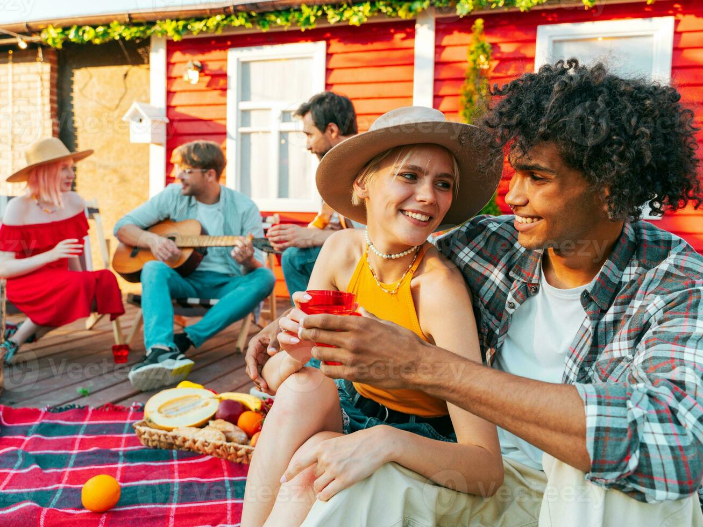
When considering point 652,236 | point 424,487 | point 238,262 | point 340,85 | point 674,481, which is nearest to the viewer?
point 674,481

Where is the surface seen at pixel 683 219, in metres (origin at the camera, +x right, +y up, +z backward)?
(3.14, 0.41, -5.59)

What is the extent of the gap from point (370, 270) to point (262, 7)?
5134 millimetres

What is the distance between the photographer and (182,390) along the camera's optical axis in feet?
9.03

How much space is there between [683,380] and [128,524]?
1766 millimetres

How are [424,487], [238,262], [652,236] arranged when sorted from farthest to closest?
[238,262] → [652,236] → [424,487]

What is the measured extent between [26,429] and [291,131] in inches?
181

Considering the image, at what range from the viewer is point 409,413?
1654 mm

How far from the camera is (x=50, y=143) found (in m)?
4.29

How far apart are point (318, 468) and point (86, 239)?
457cm

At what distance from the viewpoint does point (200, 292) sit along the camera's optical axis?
170 inches

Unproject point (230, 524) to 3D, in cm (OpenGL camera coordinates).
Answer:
(-42, -91, -203)

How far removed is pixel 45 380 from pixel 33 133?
517 cm

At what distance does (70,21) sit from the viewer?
678cm

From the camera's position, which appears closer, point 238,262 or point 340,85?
point 238,262

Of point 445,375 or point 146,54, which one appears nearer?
point 445,375

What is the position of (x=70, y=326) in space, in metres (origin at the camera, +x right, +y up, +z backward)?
(-2.56, -0.57, -5.26)

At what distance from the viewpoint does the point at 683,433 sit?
105cm

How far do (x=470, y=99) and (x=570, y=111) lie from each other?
4.50 m

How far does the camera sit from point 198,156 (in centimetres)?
441

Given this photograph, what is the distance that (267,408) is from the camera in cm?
261

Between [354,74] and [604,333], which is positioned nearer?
[604,333]

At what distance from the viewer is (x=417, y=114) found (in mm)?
1743
